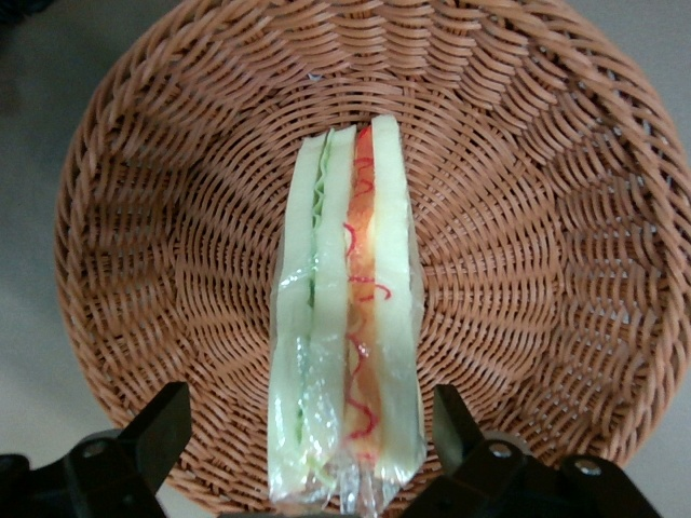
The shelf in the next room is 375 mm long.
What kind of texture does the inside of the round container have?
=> It has a woven wicker texture with strands curving around in rings.
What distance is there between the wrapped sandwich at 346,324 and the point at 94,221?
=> The Euclidean distance from the wrapped sandwich at 346,324 to the point at 94,221 measures 142 millimeters.
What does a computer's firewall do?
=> Filters network traffic
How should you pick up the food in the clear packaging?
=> Gently, without squashing it
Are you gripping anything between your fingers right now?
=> No, my fingers are open and don't appear to be gripping anything.
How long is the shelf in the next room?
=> The shelf in the next room is 375 mm long.
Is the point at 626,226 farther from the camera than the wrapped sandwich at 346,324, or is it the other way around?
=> When the point at 626,226 and the wrapped sandwich at 346,324 are compared by camera distance, the farther is the point at 626,226.
